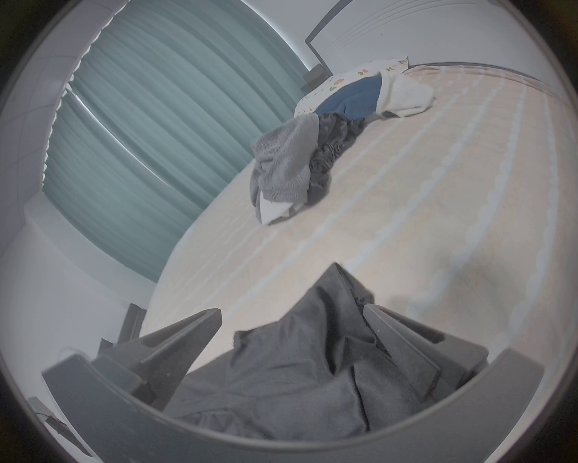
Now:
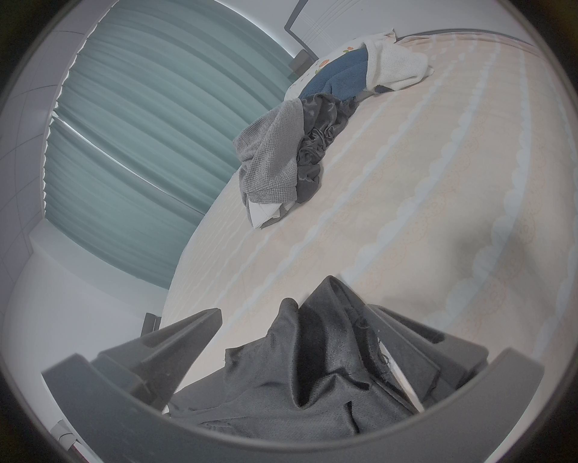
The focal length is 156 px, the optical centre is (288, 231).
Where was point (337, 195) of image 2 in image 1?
[343, 201]
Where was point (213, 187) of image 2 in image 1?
[212, 184]
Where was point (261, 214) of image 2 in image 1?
[272, 211]
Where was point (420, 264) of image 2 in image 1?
[409, 256]
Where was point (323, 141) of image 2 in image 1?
[333, 154]
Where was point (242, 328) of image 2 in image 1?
[245, 314]
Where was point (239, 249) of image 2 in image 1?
[244, 243]
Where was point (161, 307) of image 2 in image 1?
[148, 299]
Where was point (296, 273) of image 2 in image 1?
[303, 264]
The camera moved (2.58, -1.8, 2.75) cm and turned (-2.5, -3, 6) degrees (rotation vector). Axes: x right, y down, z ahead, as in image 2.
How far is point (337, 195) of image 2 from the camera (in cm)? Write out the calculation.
Same point in image 1: (343, 201)
Lens distortion: small
Without the rotation = (343, 201) rotated by (2.5, 3, -6) degrees = (349, 187)
Parallax in x = 349 - 337 = 12 px
Pixels from centre = 349 - 288 = 61 px
Depth = (focal length * move right - pixels from centre * move ahead) / parallax = (156 * 2.58 - 61 * 2.75) / 12 = (402.48 - 167.75) / 12 = 234.73 / 12 = 19.6 cm
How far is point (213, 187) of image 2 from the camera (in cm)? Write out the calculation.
Same point in image 1: (212, 184)
Lens distortion: too large to triangulate
Estimated depth: about 143.0 cm
